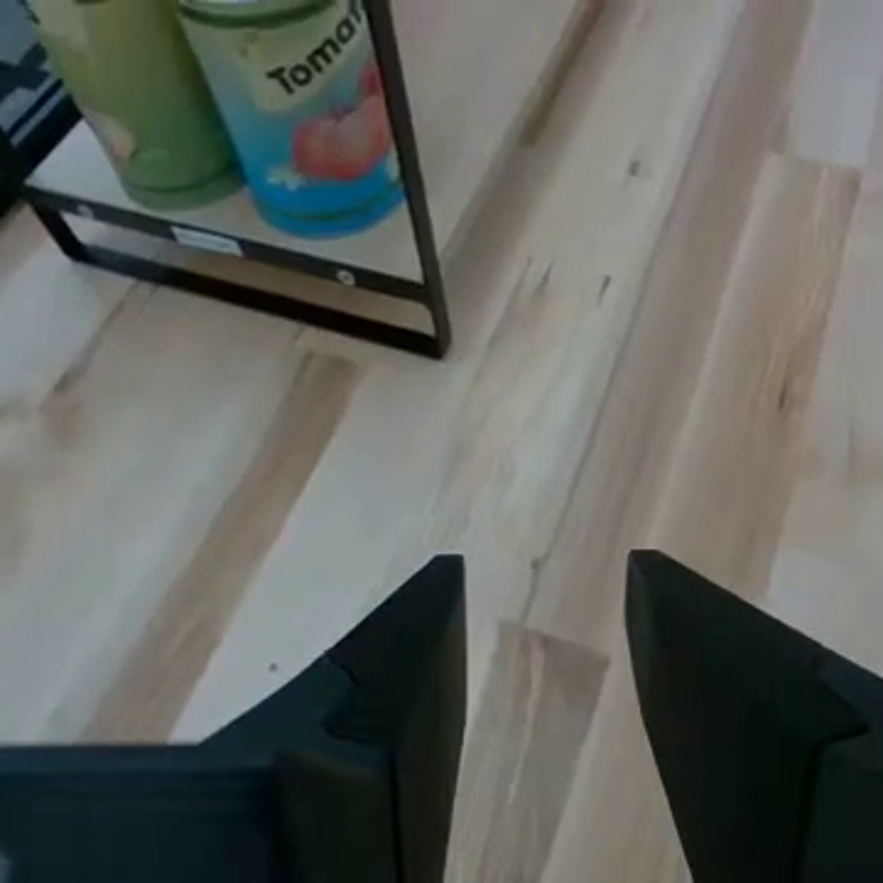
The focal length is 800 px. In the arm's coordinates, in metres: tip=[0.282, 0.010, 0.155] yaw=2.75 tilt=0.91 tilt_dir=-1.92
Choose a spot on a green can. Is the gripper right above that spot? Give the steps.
Green can: pixel (123, 60)
Where the gripper would land: (534, 792)
Error right in the image: about -0.137 m
Error up in the image: about 0.222 m
Image right, in the arm's axes = (cos(yaw), sin(yaw)) = (cos(2.75), sin(2.75)) = (-0.924, 0.382)
Image up, in the arm's axes = (-sin(yaw), cos(yaw)) = (-0.382, -0.924)
Move = error right * image right + error up * image up = -0.137 * (-0.924, 0.382) + 0.222 * (-0.382, -0.924) = (0.042, -0.257) m
New position = tip + move = (0.282, 0.010) + (0.042, -0.257) = (0.324, -0.247) m
Distance to move = sqrt(0.042^2 + (-0.257)^2) = 0.260 m
Lined up (within 0.02 m)? 0.260 >= 0.02, so no
